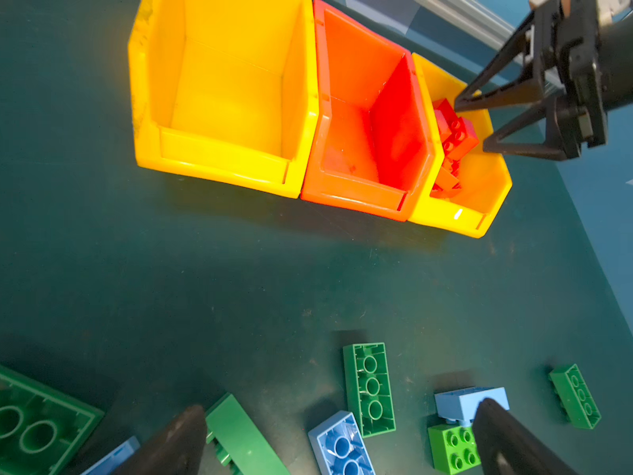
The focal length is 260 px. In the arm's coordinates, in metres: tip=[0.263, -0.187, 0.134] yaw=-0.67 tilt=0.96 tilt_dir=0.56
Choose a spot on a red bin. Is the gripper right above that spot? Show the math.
Red bin: pixel (357, 123)
Going straight down, the gripper lands at: (260, 400)
Error right in the image: about 0.088 m
Error up in the image: about 0.293 m
Image right, in the arm's axes = (cos(yaw), sin(yaw)) = (cos(-0.67), sin(-0.67)) = (0.784, -0.621)
Image up, in the arm's axes = (-sin(yaw), cos(yaw)) = (0.621, 0.784)
Move = error right * image right + error up * image up = 0.088 * (0.784, -0.621) + 0.293 * (0.621, 0.784) = (0.251, 0.175) m
Target = tip + move = (0.263, -0.187) + (0.251, 0.175) = (0.514, -0.012) m
Length of the move = sqrt(0.251^2 + 0.175^2) = 0.306 m
Lined up (within 0.02 m)? 0.306 >= 0.02, so no
